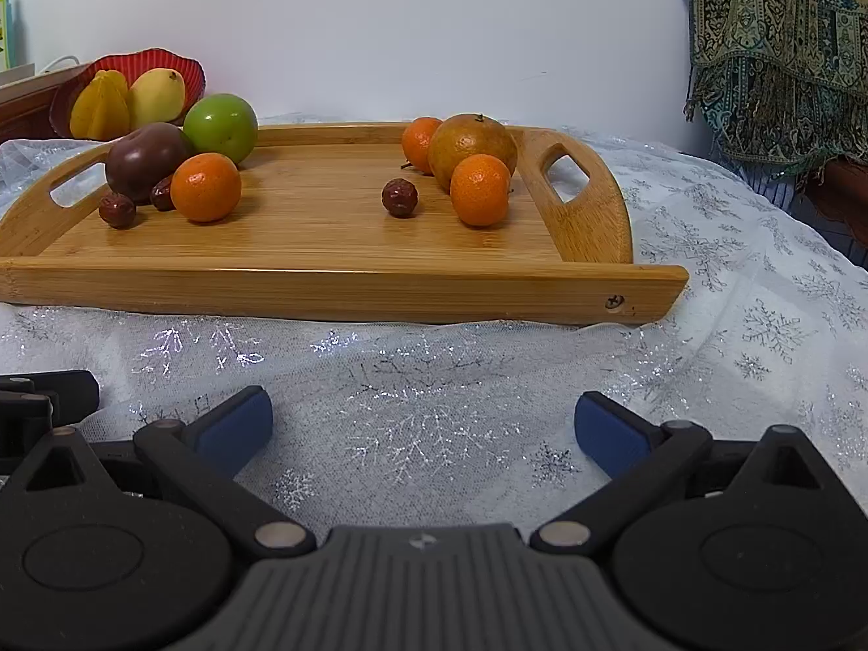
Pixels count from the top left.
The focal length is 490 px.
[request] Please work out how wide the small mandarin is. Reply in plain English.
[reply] Probably around 30 mm.
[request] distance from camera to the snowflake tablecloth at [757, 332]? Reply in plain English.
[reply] Depth: 190 mm.
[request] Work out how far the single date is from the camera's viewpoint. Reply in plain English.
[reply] 255 mm, roughly.
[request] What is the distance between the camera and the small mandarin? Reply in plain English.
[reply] The camera is 236 mm from the small mandarin.
